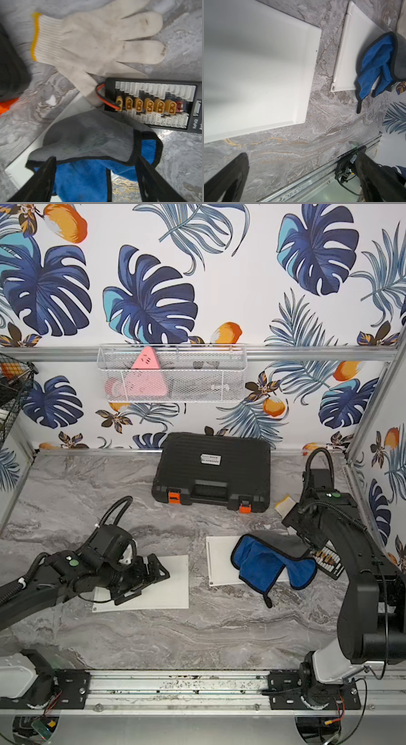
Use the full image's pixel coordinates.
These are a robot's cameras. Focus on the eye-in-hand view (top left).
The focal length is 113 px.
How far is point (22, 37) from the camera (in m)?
0.212
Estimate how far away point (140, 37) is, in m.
0.172
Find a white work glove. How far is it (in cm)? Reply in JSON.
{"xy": [98, 40], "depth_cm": 18.5}
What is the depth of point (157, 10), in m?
0.165
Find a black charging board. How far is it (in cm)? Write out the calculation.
Position in the image: (160, 105)
Opposite edges: (156, 127), (161, 79)
Apparent span = sqrt((161 - 156)**2 + (127 - 79)**2) = 48 px
Physical span ~ 6.6 cm
Distance = focal length * physical span / apparent span = 113 * 6.6 / 48 = 15.5 cm
